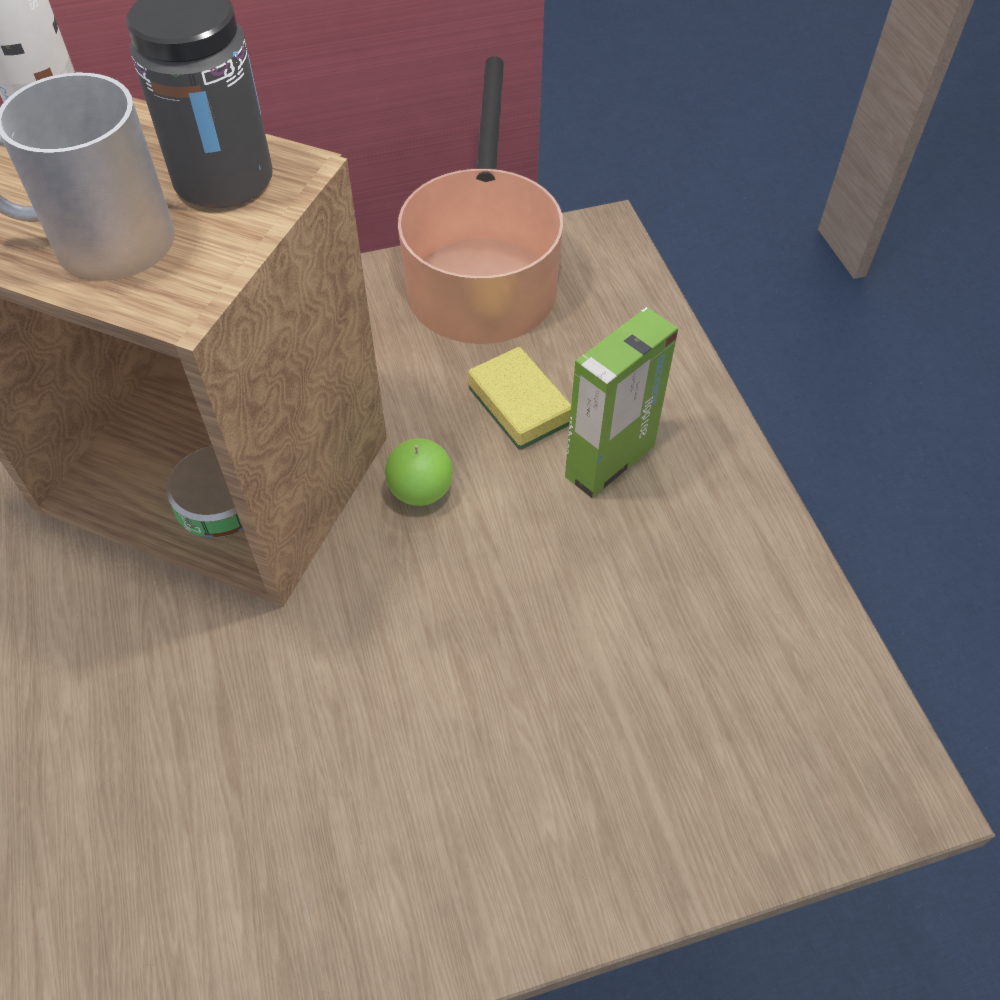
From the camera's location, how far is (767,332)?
7.323 ft

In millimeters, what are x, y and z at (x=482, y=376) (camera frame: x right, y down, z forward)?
(-17, -123, 1019)

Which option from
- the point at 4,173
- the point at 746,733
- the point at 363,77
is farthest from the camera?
the point at 363,77

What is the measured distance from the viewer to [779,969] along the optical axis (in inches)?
58.85

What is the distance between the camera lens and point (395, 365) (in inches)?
41.92

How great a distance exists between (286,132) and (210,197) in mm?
788

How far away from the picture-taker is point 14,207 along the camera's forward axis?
666 millimetres

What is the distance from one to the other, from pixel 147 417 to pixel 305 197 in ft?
1.254

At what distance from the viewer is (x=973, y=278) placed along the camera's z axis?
91.75 inches

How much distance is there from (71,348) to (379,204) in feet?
2.438

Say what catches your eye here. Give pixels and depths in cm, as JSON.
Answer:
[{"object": "jar", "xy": [201, 99], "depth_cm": 63.7}, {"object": "sponge", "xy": [519, 397], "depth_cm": 100.3}]

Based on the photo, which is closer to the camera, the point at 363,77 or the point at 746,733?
the point at 746,733

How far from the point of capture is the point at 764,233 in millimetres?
2417

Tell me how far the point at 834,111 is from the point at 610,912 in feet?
8.147

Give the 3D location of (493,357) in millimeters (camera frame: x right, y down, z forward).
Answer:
(-7, -149, 1071)

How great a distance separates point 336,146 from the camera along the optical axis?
1458 millimetres

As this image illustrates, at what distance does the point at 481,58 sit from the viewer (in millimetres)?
1415

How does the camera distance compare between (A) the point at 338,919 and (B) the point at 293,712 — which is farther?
(B) the point at 293,712
